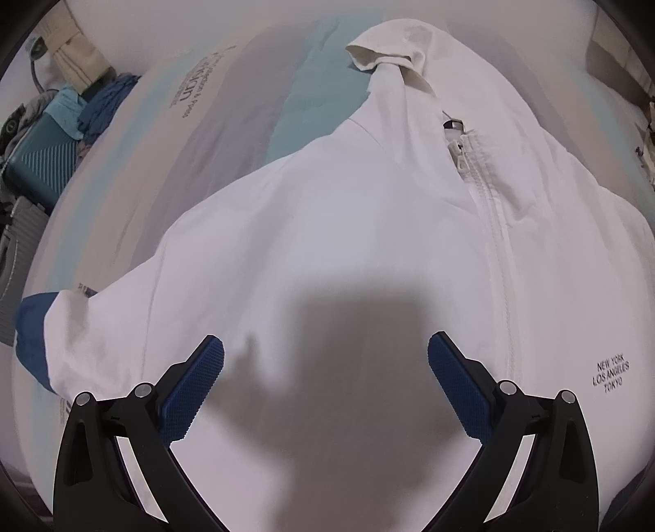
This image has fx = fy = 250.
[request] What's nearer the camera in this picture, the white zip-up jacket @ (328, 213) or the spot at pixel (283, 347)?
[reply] The spot at pixel (283, 347)
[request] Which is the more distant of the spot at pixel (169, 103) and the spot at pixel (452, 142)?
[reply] The spot at pixel (169, 103)
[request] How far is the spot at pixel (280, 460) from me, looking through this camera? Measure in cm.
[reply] Around 11.1 centimetres
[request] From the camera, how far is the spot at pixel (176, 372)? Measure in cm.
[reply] Around 7.6 centimetres
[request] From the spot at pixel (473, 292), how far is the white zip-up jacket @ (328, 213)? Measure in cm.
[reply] Around 10.7 centimetres
